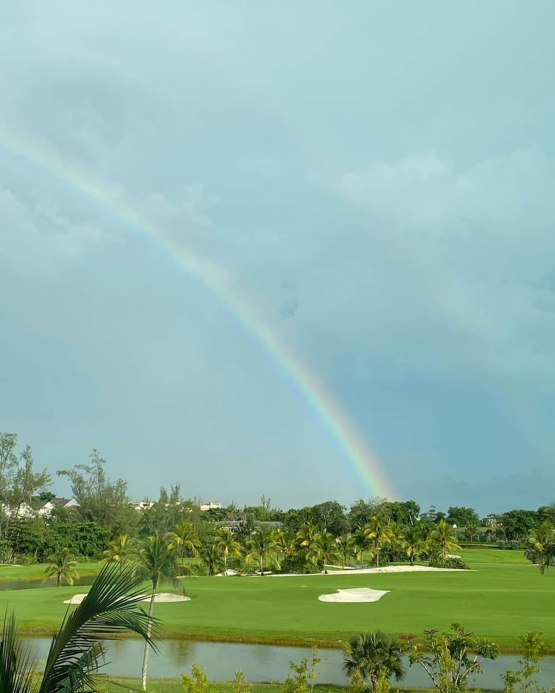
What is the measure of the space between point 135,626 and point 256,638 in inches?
1100

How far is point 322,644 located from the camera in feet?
100

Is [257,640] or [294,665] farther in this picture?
[257,640]

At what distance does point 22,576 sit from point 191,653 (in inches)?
1987

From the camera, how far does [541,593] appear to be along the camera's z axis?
1764 inches

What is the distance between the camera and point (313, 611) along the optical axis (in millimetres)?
39688

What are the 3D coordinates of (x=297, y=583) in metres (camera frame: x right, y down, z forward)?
(1.82, 21.81, 57.59)

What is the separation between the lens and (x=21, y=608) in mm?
40906

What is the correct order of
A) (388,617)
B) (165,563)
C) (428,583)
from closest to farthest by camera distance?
1. (165,563)
2. (388,617)
3. (428,583)

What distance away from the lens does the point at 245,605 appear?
1665 inches

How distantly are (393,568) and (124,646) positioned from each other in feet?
158

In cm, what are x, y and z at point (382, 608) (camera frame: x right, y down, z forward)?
(662, 1658, 3966)

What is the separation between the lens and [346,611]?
38906 millimetres

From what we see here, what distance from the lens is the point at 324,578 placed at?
63031mm

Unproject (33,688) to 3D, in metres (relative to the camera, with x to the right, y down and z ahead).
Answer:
(-3.15, 4.42, 8.09)

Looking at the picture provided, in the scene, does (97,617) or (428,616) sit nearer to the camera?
(97,617)

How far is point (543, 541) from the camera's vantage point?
261ft

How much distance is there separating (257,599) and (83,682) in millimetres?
41388

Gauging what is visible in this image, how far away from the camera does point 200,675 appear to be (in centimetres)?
1130

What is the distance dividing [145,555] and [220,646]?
7.56 m

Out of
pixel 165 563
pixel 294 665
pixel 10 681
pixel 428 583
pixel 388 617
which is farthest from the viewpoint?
pixel 428 583

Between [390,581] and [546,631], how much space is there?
26.1m

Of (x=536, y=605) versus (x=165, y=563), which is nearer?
(x=165, y=563)
